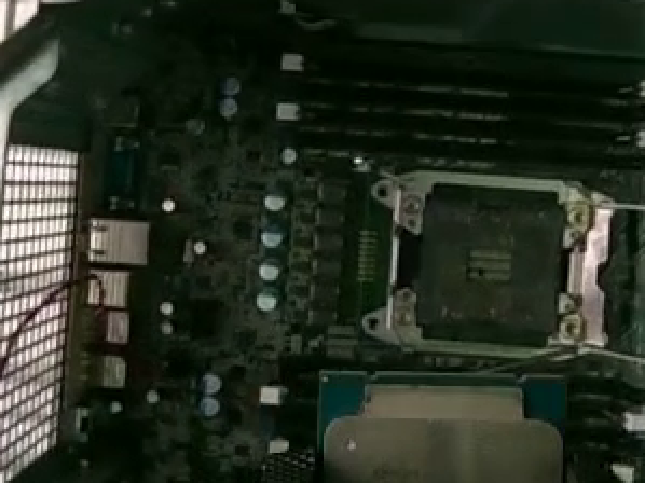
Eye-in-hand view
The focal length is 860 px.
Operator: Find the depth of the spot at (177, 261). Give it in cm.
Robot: 36.8
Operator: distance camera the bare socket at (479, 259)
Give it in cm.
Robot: 35.9
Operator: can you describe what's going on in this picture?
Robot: it's a view of a dark computer motherboard with a square cpu socket in a metal frame on the right. a processor with a silvery metal lid and a green-blue edge is at the bottom, partly cut off by the frame. on the left there's a bright metal mesh with a thin dark reddish wire in front of it, next to a column of ports.
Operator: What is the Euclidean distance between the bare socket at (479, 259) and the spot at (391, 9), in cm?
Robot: 12.1
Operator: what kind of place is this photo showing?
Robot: the inside of a computer case
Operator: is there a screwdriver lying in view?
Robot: no, there isn't one
